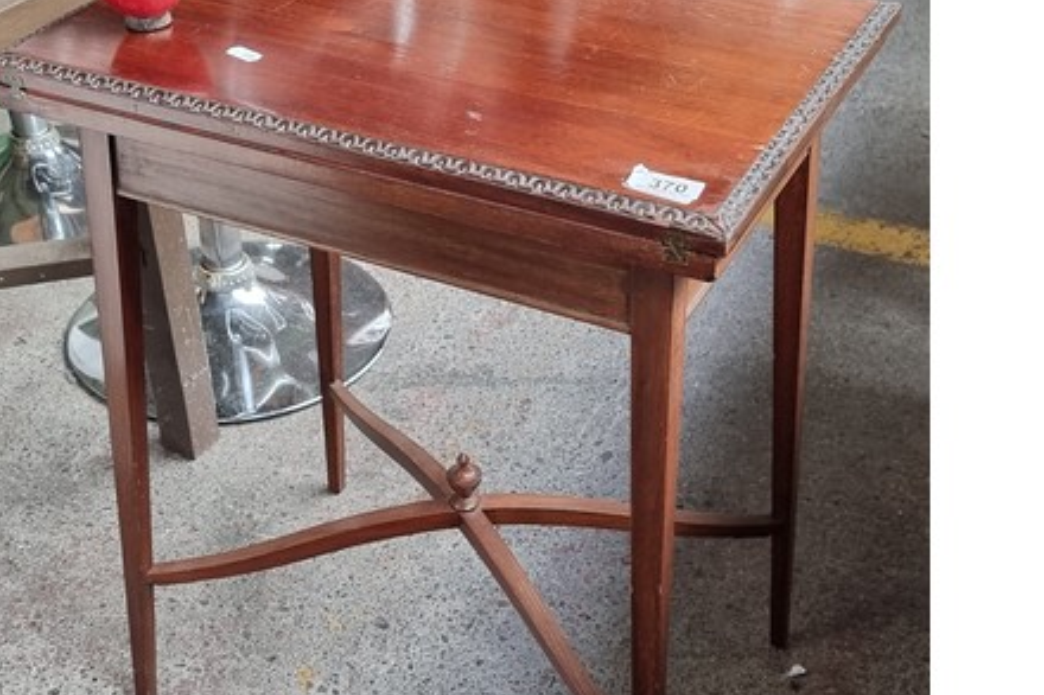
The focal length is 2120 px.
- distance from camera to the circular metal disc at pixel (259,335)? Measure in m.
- 2.703 m
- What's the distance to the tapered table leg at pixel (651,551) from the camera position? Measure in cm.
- 168.2 cm
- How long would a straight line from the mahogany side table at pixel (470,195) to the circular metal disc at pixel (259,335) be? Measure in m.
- 1.174 m
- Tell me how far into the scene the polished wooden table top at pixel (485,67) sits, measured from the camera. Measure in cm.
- 168.8 cm
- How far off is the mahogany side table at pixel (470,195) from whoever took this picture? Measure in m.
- 1.560 m
